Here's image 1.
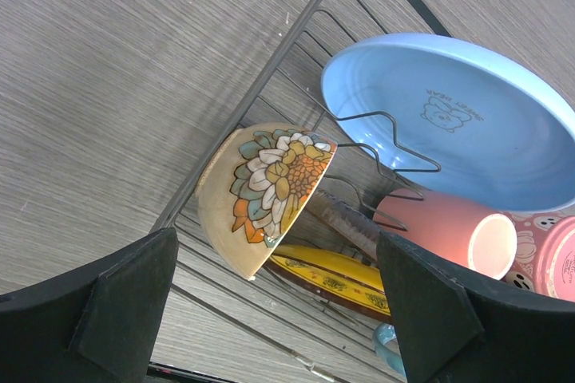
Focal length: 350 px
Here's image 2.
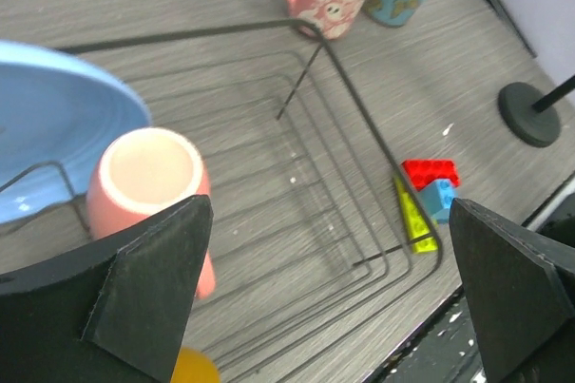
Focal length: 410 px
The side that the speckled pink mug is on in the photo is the left.
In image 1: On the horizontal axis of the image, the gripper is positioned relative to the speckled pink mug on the left.
